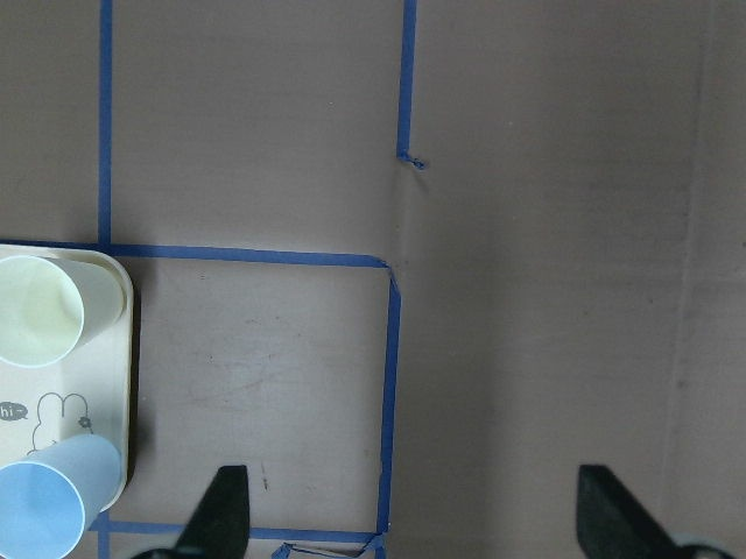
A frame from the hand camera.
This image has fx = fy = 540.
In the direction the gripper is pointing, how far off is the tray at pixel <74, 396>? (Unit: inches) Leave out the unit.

11.2

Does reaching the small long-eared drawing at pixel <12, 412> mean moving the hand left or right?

left

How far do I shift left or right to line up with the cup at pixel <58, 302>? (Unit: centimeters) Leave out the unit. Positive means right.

-27.7

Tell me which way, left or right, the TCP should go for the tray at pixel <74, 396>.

left

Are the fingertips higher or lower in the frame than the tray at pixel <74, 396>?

lower

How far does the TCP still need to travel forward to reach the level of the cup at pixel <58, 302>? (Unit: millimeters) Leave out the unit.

287

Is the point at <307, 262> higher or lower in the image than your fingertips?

higher

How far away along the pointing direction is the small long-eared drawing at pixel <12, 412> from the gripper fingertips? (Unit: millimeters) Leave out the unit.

285

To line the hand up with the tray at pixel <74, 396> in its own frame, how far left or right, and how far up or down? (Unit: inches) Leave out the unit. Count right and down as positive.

[-10.6, 2.8]

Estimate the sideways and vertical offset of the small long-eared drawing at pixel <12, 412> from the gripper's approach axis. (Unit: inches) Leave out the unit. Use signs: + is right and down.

[-12.7, 3.4]

